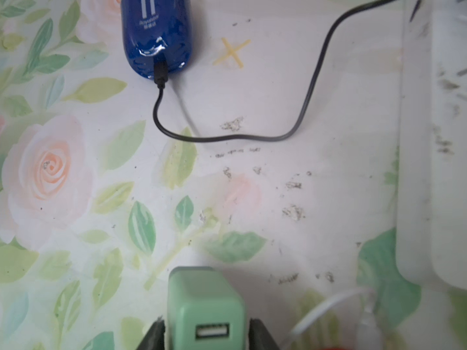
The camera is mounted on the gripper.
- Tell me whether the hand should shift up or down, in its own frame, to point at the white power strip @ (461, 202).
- In the tool frame, the vertical direction toward the white power strip @ (461, 202) is up.
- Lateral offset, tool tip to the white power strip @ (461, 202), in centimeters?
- The off-center distance of the white power strip @ (461, 202) from the gripper centerline is 10.7 centimeters right.
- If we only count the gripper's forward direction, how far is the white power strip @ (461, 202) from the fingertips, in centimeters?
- Counting only the direction the gripper points, the white power strip @ (461, 202) is ahead of the jaw tips by 2.2 centimeters.
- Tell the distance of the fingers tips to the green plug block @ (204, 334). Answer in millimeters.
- The Euclidean distance from the gripper fingertips to the green plug block @ (204, 334) is 19 millimeters.
